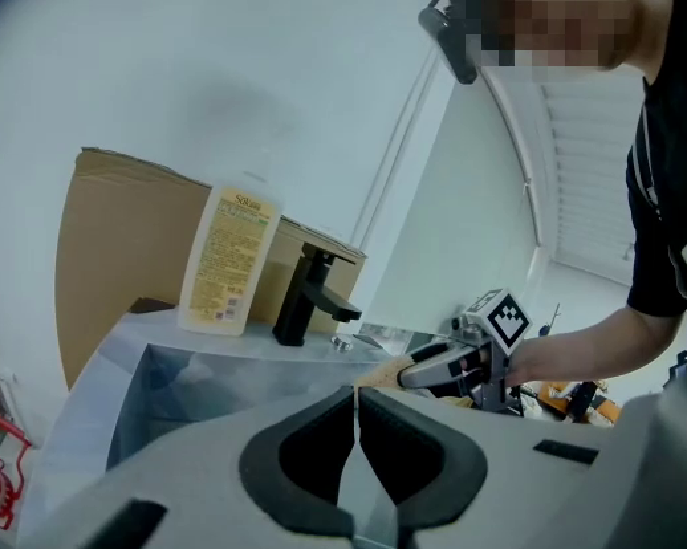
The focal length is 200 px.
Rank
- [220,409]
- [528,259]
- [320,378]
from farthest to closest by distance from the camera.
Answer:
[528,259]
[320,378]
[220,409]

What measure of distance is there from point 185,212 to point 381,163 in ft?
1.476

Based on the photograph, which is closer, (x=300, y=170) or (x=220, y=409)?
(x=220, y=409)

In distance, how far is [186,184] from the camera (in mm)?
275

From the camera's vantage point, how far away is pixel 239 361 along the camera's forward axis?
236 mm

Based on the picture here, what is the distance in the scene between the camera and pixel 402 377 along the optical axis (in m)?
0.222

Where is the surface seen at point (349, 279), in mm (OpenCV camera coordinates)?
(14, 11, 470)

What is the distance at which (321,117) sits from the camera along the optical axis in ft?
1.233

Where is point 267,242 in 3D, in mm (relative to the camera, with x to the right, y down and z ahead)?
(-102, -44, 261)

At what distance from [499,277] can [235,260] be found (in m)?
2.288

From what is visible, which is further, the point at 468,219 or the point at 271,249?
the point at 468,219

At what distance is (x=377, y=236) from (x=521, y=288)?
11.427 ft

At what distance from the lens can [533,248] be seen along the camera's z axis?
246.9cm

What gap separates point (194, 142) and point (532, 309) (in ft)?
14.526

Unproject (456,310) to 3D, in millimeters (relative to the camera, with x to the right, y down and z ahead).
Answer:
(845, 265, 1344)

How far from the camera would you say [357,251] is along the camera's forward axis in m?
0.477

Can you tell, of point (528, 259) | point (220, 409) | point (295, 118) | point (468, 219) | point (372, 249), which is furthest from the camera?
point (528, 259)

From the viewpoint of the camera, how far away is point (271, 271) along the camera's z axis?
37.9 cm

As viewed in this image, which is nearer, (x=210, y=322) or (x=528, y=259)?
(x=210, y=322)

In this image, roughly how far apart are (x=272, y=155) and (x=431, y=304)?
110.5 centimetres

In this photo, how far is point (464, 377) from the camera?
8.22 inches

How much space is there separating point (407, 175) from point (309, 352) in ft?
1.637

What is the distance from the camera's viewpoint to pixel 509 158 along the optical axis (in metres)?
1.306
